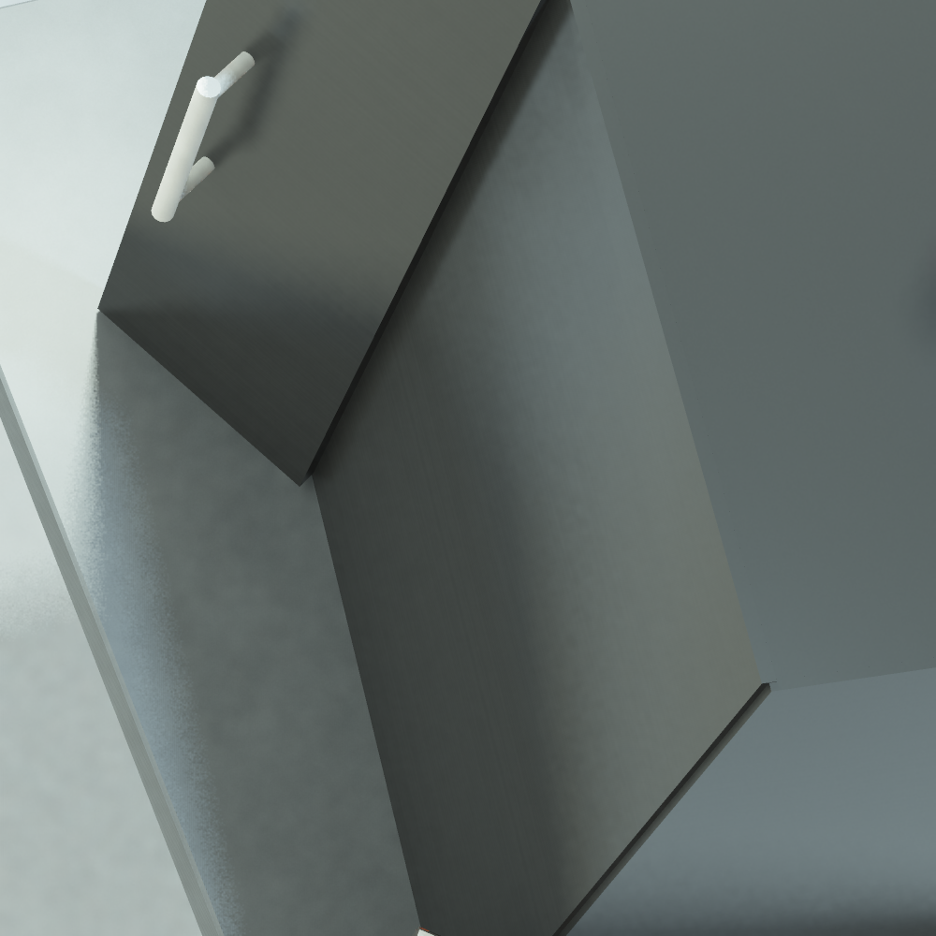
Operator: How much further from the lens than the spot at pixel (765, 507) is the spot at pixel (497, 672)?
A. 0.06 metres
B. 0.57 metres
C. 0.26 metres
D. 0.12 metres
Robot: C
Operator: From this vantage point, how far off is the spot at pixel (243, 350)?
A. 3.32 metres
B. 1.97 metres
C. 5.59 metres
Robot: B
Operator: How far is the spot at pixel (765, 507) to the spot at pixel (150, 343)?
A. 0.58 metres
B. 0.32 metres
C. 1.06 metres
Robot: A
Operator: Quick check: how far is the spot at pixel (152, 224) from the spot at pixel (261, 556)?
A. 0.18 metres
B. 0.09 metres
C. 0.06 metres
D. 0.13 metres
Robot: A
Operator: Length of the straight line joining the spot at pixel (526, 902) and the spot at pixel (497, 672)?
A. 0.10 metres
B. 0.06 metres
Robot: A
